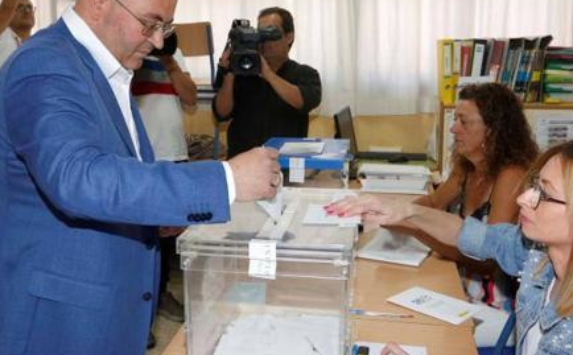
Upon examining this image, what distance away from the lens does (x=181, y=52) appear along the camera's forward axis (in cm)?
366

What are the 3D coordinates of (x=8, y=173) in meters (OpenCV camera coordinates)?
(-0.55, -0.01, 1.24)

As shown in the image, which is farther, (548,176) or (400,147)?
(400,147)

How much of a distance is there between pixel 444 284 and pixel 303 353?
0.79 meters

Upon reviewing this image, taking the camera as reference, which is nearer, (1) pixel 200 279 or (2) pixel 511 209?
(1) pixel 200 279

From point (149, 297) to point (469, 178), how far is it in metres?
1.62

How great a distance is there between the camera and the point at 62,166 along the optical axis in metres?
1.03

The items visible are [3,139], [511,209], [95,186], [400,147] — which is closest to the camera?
[95,186]

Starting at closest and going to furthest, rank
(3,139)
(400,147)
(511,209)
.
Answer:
(3,139) < (511,209) < (400,147)

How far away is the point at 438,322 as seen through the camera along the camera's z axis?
1671 mm

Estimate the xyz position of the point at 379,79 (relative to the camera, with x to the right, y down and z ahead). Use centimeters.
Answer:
(59, -62, 408)

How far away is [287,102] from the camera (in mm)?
3031

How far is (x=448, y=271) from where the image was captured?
81.6 inches

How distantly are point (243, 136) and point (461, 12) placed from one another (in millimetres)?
1678

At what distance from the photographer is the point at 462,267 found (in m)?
2.32

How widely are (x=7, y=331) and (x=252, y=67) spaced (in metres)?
1.58

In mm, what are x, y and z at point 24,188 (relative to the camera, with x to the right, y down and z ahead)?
(-515, 21, 1225)

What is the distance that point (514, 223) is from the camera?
1.99 metres

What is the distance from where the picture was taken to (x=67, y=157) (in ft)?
3.37

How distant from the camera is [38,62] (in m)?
1.13

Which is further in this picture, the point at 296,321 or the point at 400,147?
the point at 400,147

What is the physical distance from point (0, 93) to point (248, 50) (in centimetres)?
145

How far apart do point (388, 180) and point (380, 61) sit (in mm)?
1115
